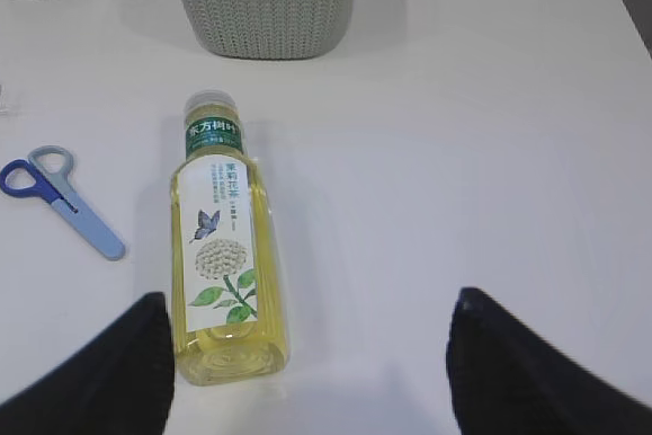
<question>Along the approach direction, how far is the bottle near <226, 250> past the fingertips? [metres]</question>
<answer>0.172</answer>
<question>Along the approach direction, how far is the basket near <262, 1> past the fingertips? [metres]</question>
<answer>0.363</answer>
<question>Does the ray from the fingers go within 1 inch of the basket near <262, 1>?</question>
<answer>no</answer>
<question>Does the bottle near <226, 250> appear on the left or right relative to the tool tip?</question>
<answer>left</answer>
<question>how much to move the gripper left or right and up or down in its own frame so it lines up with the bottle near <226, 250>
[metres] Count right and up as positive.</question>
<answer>-0.044, -0.088</answer>
